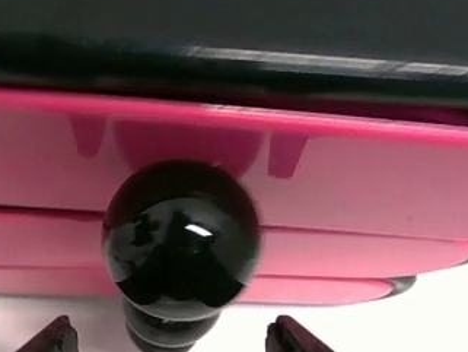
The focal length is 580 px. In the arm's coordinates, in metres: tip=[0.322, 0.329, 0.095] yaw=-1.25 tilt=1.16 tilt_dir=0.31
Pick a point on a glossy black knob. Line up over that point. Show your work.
Glossy black knob: at (182, 234)
Where the gripper would land: (169, 329)
Error right in the image ≈ 0.001 m
Error up in the image ≈ 0.007 m
Image right, in the arm's axes = (cos(yaw), sin(yaw)) = (cos(-1.25), sin(-1.25)) = (0.315, -0.949)
Image up, in the arm's axes = (-sin(yaw), cos(yaw)) = (0.949, 0.315)
Move = error right × image right + error up × image up = 0.001 × (0.315, -0.949) + 0.007 × (0.949, 0.315) = (0.007, 0.001) m
New position = tip + move = (0.322, 0.329) + (0.007, 0.001) = (0.329, 0.330) m
Length of the move = √(0.007² + 0.001²) = 0.007 m
Lined up before moving (within 0.02 m)? 0.007 < 0.02, so yes
